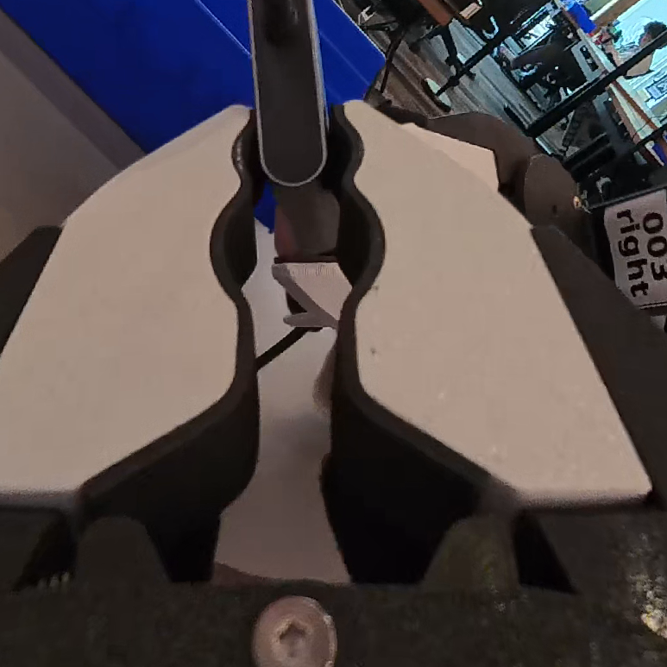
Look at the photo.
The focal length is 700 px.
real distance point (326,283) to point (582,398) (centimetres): 10.7
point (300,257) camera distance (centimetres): 16.2
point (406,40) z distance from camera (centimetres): 400.5
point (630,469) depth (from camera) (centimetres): 7.1
